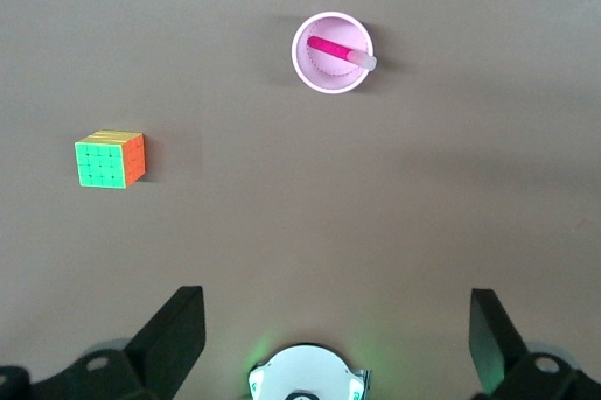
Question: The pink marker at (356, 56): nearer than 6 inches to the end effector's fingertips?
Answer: no

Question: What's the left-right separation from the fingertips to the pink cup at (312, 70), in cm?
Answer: left by 5.8 centimeters

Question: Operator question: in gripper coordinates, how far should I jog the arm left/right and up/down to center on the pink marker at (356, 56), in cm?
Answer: left by 0.1 centimeters, then up by 12.7 centimeters

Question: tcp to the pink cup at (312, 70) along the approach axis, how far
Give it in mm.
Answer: about 410 millimeters

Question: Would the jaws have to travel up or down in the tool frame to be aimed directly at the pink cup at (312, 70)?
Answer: up

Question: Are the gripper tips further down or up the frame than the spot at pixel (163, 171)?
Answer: down

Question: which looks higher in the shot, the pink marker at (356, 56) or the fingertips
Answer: the pink marker at (356, 56)

